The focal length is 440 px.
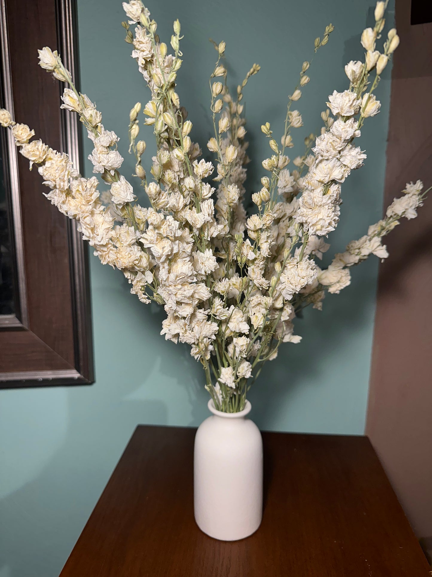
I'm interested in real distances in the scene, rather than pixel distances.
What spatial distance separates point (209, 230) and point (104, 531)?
609 mm

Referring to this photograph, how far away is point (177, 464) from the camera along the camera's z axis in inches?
41.3

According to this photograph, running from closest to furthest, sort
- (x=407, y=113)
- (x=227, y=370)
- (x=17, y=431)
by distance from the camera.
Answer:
1. (x=227, y=370)
2. (x=407, y=113)
3. (x=17, y=431)

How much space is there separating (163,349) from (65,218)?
1.36ft

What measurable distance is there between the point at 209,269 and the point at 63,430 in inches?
30.9

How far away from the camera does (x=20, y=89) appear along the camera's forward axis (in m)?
1.01

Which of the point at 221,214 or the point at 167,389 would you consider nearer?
the point at 221,214

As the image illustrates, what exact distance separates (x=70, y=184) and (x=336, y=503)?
81cm

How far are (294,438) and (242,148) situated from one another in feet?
2.44

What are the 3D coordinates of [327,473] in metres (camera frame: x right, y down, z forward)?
(0.26, 0.43, 1.02)

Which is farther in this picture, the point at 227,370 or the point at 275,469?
the point at 275,469

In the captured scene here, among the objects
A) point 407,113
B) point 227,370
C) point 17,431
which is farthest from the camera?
point 17,431

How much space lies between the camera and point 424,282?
0.98 m

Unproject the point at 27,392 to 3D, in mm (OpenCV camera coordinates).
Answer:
(-499, 274, 1168)

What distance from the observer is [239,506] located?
31.5 inches

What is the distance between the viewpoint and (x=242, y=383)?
2.63 ft

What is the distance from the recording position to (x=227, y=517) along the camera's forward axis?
804 mm

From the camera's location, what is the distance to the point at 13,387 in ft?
3.76

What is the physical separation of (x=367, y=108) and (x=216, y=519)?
73cm

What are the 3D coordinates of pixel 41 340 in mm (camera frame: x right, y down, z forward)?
(-444, 131, 1118)

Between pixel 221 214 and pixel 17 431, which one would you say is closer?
pixel 221 214

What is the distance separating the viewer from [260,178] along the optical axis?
3.61 ft

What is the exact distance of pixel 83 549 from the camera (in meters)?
0.80
